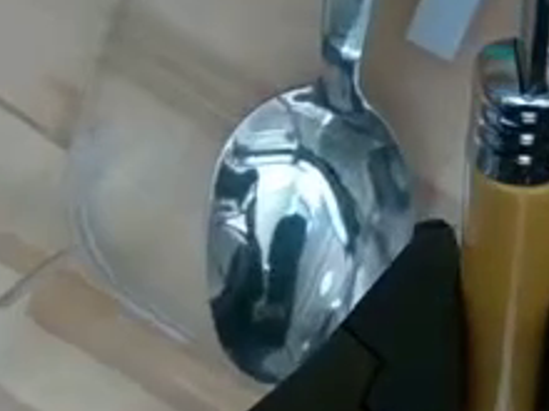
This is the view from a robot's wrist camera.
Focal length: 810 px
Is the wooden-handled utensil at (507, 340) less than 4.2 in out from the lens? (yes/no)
yes
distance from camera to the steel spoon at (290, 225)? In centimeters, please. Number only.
14.4
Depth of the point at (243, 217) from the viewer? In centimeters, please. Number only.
14.7
